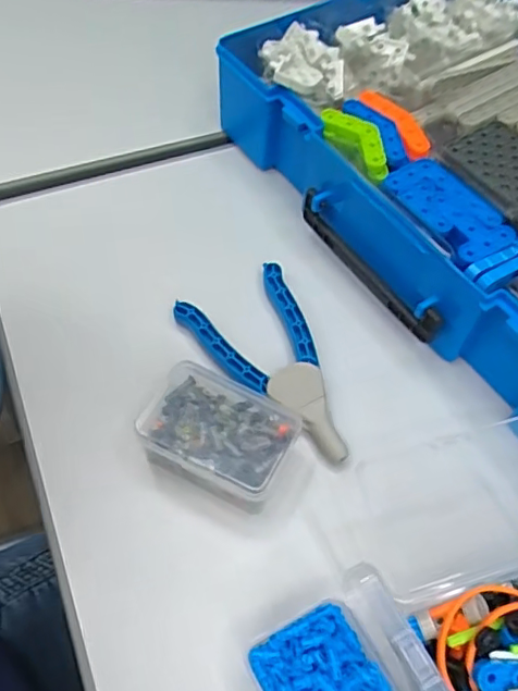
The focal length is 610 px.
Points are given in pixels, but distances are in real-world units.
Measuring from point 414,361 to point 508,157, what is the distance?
131mm

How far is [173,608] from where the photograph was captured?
0.29 meters

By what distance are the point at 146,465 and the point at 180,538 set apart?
0.04m

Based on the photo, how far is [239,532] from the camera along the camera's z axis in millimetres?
308

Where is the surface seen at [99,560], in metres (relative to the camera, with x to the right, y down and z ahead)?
(-0.078, 0.105, 0.298)

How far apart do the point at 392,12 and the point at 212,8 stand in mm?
208

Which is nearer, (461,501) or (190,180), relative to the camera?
(461,501)

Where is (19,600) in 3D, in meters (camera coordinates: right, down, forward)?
(-0.173, 0.184, 0.443)

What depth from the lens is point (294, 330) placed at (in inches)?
14.11

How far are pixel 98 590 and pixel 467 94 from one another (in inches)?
14.14

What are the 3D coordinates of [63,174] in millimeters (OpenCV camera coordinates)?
(-135, -118, 429)

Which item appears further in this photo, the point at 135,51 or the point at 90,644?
the point at 135,51

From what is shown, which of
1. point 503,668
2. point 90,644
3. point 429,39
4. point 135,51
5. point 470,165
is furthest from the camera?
point 135,51

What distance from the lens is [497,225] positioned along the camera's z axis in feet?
1.09

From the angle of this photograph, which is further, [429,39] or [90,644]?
[429,39]

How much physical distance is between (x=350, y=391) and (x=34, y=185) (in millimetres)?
255

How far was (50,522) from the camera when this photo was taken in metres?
0.31

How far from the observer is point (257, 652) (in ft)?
0.84

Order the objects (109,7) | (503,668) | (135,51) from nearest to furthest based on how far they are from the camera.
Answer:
(503,668), (109,7), (135,51)

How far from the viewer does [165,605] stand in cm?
29.0

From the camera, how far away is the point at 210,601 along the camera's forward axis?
0.29m

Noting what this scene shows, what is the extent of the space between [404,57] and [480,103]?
69mm

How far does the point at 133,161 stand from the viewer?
1.457 feet
